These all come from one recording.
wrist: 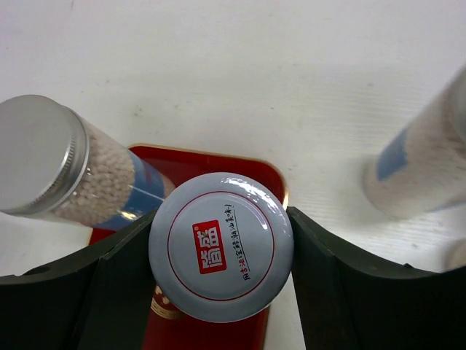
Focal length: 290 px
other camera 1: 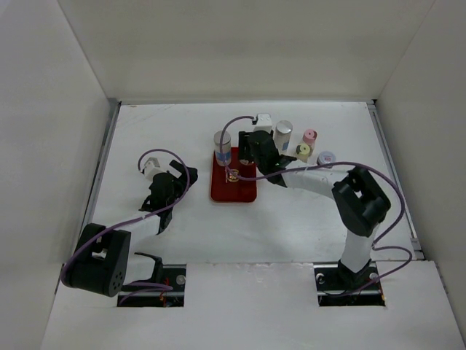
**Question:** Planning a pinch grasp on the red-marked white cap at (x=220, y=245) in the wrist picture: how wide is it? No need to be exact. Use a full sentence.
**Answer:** To grasp the red-marked white cap at (x=220, y=245) in the wrist picture, the gripper must open about 6 centimetres.

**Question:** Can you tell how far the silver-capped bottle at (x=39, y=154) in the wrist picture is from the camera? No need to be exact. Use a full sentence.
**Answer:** Relative to the camera, the silver-capped bottle at (x=39, y=154) in the wrist picture sits at a depth of 13 centimetres.

